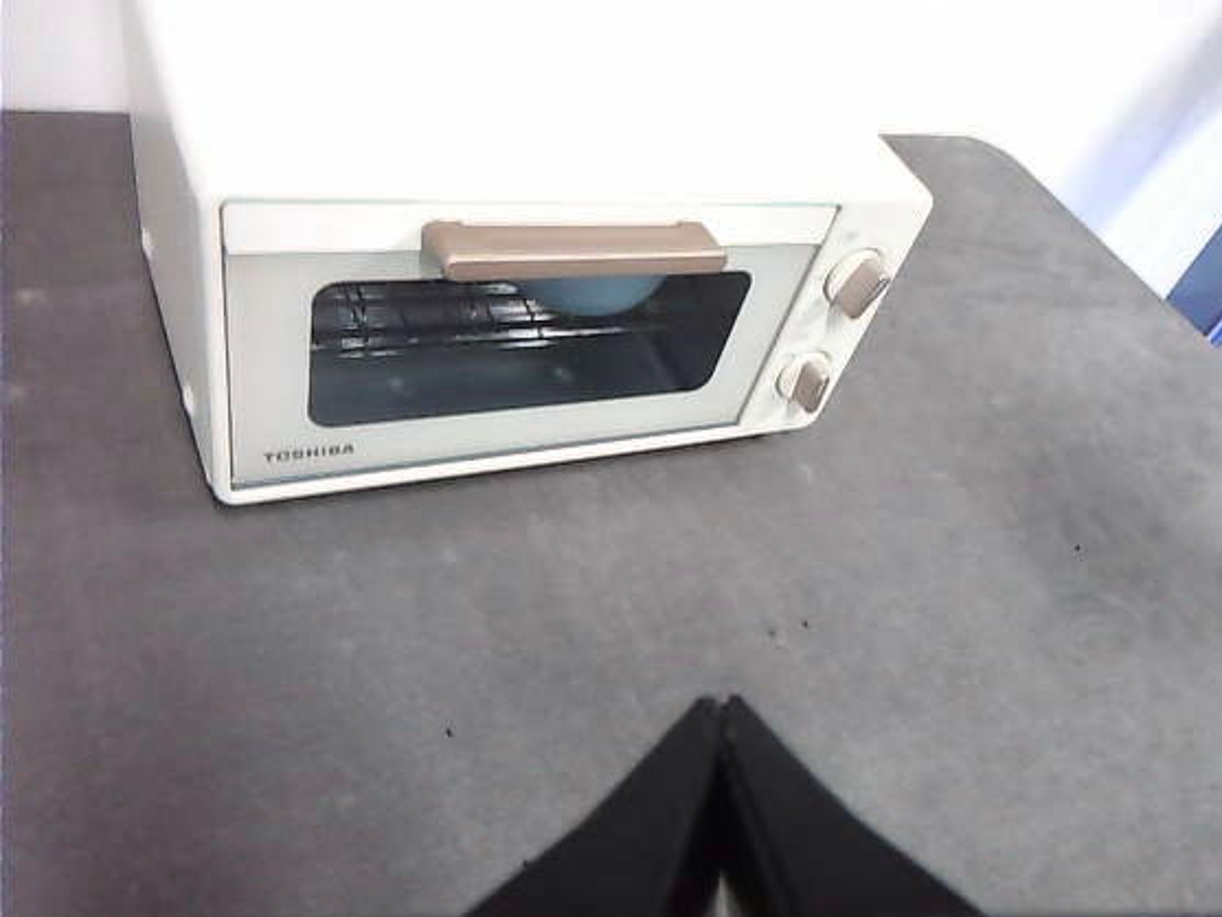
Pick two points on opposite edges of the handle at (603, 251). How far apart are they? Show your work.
Actual size ≈ 13.4 cm
Edge pixels: (424, 251), (725, 251)
Size in pixels = 725 - 424 = 301 px
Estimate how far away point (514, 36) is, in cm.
48.0
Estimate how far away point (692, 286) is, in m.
0.498
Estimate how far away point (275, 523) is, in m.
0.503
